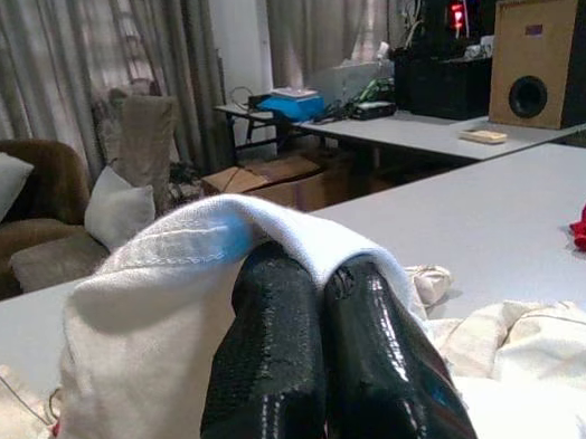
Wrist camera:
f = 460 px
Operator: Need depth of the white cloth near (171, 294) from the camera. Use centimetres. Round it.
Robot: 11 centimetres
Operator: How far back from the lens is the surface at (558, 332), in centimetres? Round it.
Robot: 41 centimetres
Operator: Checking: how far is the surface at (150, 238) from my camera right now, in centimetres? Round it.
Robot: 11 centimetres
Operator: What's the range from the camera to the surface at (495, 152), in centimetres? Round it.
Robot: 112 centimetres
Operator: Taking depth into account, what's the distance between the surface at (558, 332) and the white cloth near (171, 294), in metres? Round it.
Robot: 0.41 metres
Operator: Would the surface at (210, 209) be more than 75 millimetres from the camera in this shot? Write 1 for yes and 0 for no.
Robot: 1
